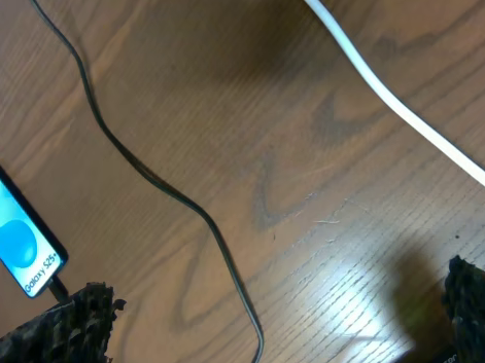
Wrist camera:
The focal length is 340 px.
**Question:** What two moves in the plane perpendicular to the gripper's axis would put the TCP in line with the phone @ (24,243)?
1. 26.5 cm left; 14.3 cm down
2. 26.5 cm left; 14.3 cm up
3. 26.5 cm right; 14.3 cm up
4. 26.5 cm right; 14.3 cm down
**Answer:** 1

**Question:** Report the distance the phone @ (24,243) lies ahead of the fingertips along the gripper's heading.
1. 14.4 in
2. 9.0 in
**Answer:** 2

